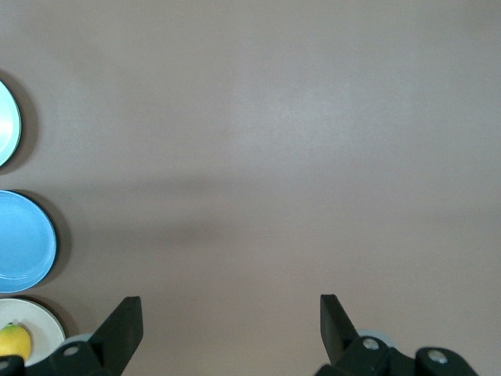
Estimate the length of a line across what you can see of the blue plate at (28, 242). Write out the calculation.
Real size: about 17.0 cm
Edges: (28, 199), (28, 287)
Size in pixels = 287 - 199 = 88 px
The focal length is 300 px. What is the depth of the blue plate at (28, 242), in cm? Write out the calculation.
Distance = focal length * real size / size in pixels = 300 * 17.0 / 88 = 58.0 cm
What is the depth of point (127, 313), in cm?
13.1
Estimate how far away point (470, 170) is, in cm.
56.8
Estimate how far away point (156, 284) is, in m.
0.60
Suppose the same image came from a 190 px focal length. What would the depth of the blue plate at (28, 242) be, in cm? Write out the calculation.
Distance = focal length * real size / size in pixels = 190 * 17.0 / 88 = 36.7 cm
